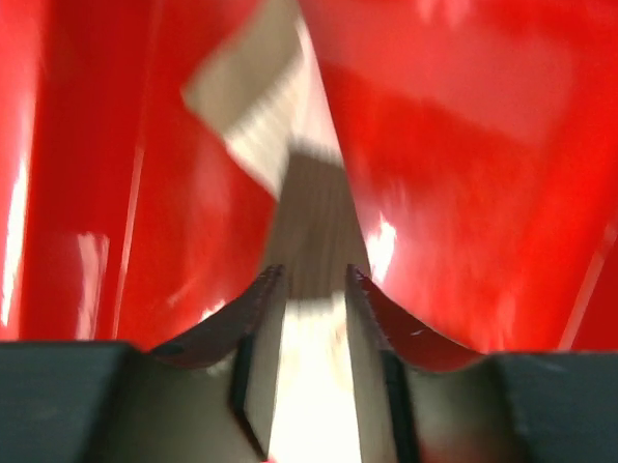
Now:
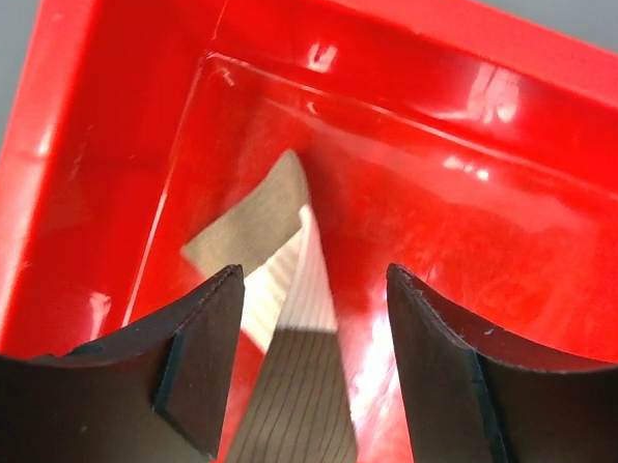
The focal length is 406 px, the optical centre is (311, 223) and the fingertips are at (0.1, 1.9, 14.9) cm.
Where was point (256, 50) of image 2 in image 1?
out of view
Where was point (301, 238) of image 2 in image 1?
[300, 72]
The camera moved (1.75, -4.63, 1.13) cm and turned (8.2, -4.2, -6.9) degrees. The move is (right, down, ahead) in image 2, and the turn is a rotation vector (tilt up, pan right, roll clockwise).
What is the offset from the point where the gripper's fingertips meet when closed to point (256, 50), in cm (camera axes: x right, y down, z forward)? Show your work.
In image 1: out of view, so can't triangulate
Depth ~ 15.4 cm
Right of the camera = (x - centre x) * depth / focal length = (256 - 311) * 15.4 / 406 = -2.1 cm
Down from the camera = (y - centre y) * depth / focal length = (50 - 223) * 15.4 / 406 = -6.6 cm
From the fingertips = (right, down, depth) - fingertips = (-2.1, -6.6, 15.4) - (0.1, 1.9, 14.9) = (-2.2, -8.5, 0.5) cm
Between the fingers? no
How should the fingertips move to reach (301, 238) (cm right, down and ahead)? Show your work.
In image 1: (300, 72)
Lens distortion: small
With the camera's turn undone = (300, 72) rotated by (-8.2, 4.2, 6.9) degrees = (344, 136)
Disparity in y = 136 - 238 = -102 px
Pixels from centre = 136 - 223 = -87 px
Depth = (focal length * move down - pixels from centre * move ahead) / disparity = (406 * (-4.63) - (-87) * 1.13) / (-102) = (-1879.78 - (-98.31)) / (-102) = -1781.47 / (-102) = 17.5 cm
Right of the camera = (x - centre x) * depth / focal length = (301 - 311) * 17.5 / 406 = -0.4 cm
Down from the camera = (y - centre y) * depth / focal length = (238 - 223) * 17.5 / 406 = 0.6 cm
From the fingertips = (right, down, depth) - fingertips = (-0.4, 0.6, 17.5) - (0.1, 1.9, 14.9) = (-0.5, -1.3, 2.6) cm
Between the fingers? no
